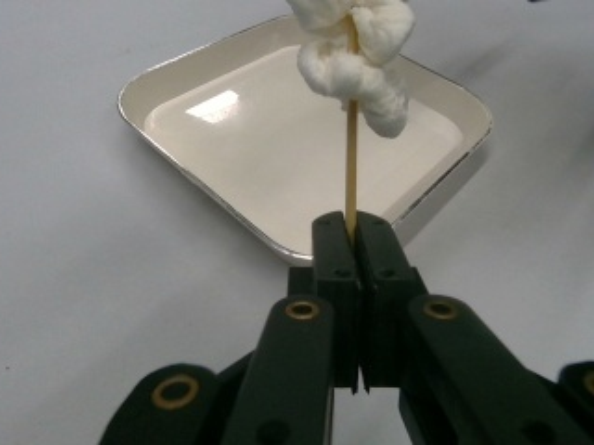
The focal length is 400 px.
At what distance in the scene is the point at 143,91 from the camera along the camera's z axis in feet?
0.69

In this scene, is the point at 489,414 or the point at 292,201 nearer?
the point at 489,414

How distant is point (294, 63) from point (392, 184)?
112mm

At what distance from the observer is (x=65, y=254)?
16.1 cm

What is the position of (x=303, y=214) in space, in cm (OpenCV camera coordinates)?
(0.3, -0.4, 18.0)

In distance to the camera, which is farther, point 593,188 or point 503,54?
point 503,54

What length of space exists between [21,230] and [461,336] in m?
0.17

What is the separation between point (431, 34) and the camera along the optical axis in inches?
11.79

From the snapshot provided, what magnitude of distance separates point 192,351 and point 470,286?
4.42 inches

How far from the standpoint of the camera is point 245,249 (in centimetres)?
16.8

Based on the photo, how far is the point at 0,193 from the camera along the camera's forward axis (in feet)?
0.58

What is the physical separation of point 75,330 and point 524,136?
0.24 metres

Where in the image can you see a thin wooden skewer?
(351, 167)

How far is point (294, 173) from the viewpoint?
0.641 feet

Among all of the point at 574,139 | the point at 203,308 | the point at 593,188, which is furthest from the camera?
the point at 574,139

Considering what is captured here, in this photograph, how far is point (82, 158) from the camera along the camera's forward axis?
19.4 centimetres

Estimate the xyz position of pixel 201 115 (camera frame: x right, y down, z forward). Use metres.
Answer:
(-0.051, -0.057, 0.216)

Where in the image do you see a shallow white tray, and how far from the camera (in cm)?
[136, 99], 20.5 cm

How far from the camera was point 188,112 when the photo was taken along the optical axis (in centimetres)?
21.8
